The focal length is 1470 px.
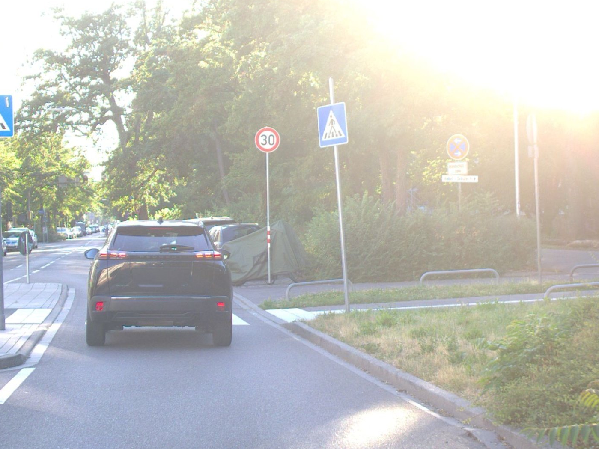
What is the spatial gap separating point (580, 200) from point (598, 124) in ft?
17.6

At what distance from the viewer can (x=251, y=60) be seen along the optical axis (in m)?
45.0

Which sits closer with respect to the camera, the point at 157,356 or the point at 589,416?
the point at 589,416

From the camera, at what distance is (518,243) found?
34753 millimetres

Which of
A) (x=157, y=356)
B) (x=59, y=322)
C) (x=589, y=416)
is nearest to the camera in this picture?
(x=589, y=416)

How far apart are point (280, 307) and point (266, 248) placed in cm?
931

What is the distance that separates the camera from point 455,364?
13579mm

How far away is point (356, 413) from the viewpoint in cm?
1120

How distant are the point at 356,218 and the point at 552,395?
25.6m

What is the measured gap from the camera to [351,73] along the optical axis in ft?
114

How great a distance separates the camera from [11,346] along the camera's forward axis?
56.0 ft

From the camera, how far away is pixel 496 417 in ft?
32.4

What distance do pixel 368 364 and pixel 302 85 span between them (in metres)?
26.7

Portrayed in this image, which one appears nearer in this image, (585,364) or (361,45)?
(585,364)

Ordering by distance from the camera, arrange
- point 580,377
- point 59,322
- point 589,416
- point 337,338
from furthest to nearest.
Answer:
point 59,322 > point 337,338 > point 580,377 > point 589,416

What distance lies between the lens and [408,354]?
1499cm

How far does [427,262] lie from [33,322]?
1468 centimetres

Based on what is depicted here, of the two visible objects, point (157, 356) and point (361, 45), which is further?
point (361, 45)

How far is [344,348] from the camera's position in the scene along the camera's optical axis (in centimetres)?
1681

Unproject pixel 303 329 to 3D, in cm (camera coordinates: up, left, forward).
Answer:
(-146, -5, 2054)

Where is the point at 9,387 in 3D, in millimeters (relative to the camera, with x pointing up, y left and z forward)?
(-1399, 2500, 12618)

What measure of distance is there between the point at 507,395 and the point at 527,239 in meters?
25.5

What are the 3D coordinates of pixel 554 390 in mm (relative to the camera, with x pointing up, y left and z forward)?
(-1061, -1641, 9468)
